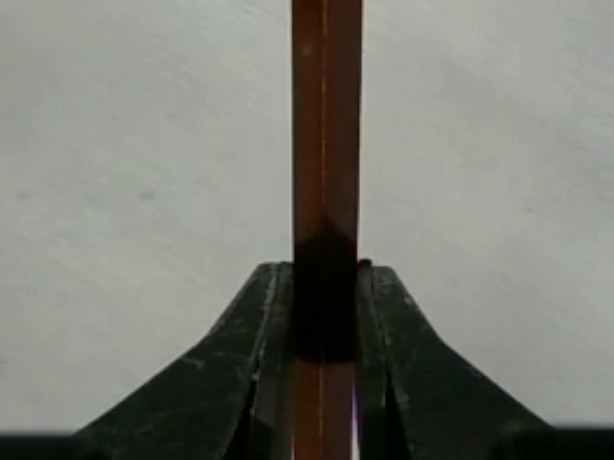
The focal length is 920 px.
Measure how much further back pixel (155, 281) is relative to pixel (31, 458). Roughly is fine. 243 millimeters
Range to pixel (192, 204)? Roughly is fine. 272 millimeters
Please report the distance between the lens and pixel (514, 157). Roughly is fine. 253 millimeters
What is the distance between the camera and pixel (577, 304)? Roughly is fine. 258 millimeters
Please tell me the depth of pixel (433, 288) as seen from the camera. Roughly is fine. 264 millimeters
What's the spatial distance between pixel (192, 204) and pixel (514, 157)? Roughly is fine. 94 millimeters
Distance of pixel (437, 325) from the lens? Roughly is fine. 267 millimeters
